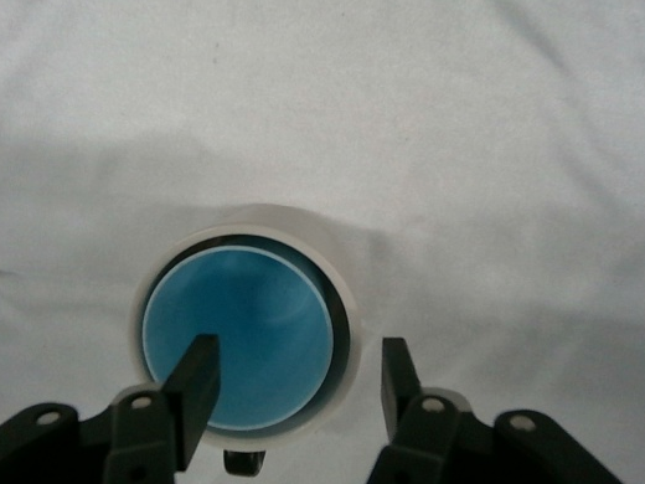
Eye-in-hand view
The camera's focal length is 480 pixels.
In the wrist camera image, the vertical offset of the white mug located at <345, 298> from the gripper's pointing line is 1.8 centimetres up.
The lateral move that lines the hand up with the blue cup located at <237, 350> is 2.7 centimetres left.
The forward distance from the fingertips along the approach axis to the white mug located at <345, 298> is 2.5 centimetres.
Along where the gripper points, the separation between its tips and the blue cup located at <237, 350> is 3.0 centimetres.
